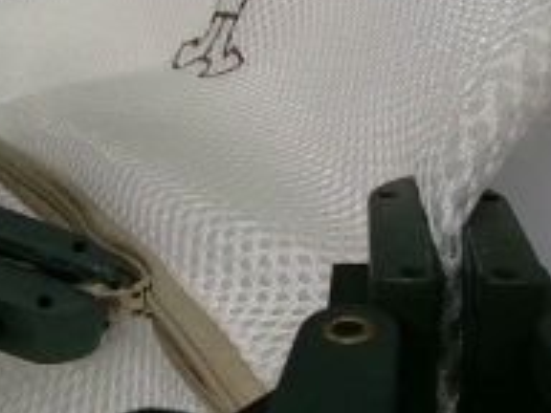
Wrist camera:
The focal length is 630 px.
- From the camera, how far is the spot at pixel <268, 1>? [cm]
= 25
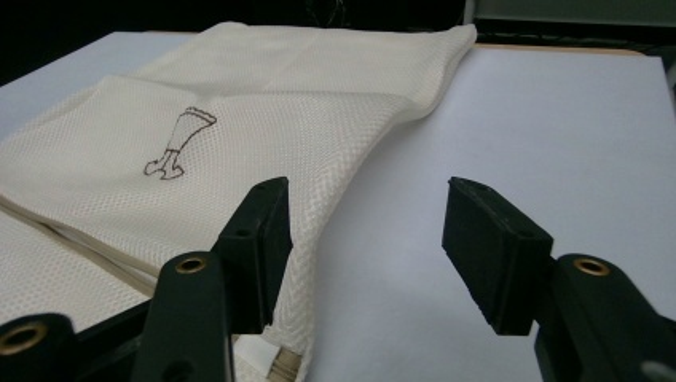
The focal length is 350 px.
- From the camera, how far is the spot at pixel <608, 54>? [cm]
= 33
